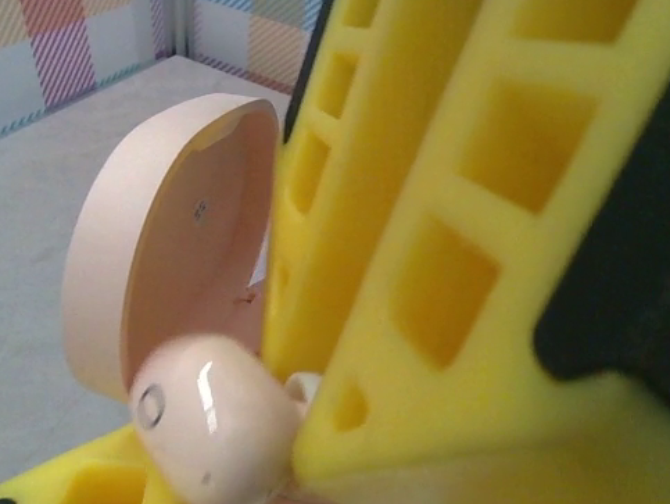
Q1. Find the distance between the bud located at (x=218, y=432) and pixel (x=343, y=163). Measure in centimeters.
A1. It's about 3.1 cm.

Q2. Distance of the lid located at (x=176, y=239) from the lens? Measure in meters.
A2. The camera is 0.071 m from the lid located at (x=176, y=239).

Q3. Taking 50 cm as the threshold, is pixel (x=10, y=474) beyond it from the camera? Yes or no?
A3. No

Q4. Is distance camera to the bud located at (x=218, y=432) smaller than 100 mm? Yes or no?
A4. Yes

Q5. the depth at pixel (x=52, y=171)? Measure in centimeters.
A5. Roughly 56.3 cm.

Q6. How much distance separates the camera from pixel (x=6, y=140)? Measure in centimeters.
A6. Its depth is about 59.2 cm.

